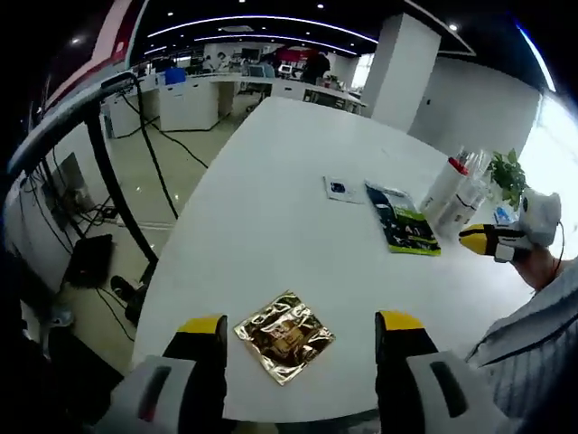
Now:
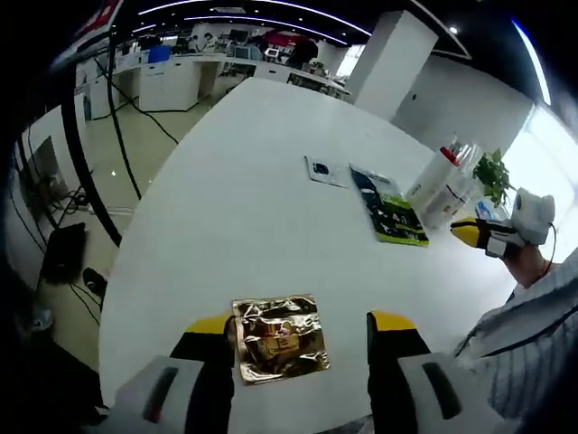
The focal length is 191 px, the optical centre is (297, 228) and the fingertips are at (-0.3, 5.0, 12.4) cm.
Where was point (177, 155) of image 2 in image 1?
[206, 179]
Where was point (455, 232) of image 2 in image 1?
[463, 241]
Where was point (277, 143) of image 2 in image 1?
[297, 164]
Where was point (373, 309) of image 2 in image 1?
[382, 310]
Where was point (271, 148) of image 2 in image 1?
[292, 170]
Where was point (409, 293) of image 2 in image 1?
[420, 300]
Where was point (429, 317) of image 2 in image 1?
[439, 323]
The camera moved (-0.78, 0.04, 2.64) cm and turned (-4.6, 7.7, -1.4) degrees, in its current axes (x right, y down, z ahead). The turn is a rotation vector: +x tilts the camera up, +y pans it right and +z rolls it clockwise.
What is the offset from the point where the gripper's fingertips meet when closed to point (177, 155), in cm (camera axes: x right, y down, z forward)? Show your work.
Same point in image 1: (206, 179)
Lens distortion: too large to triangulate
Estimated depth ≈ 19.6 cm
Right of the camera ≈ -15.3 cm
Down from the camera ≈ -9.4 cm
Offset = (right, down, depth) - fingertips = (-15.3, -9.4, 19.6) - (-0.3, 5.0, 12.4) = (-15.0, -14.4, 7.2) cm
Between the fingers? no
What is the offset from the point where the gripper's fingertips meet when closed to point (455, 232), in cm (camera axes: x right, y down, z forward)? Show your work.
Same point in image 1: (463, 241)
Lens distortion: too large to triangulate
Estimated depth ≈ 21.2 cm
Right of the camera ≈ 23.6 cm
Down from the camera ≈ 0.6 cm
Offset = (right, down, depth) - fingertips = (23.6, 0.6, 21.2) - (-0.3, 5.0, 12.4) = (23.9, -4.4, 8.8) cm
Between the fingers? no
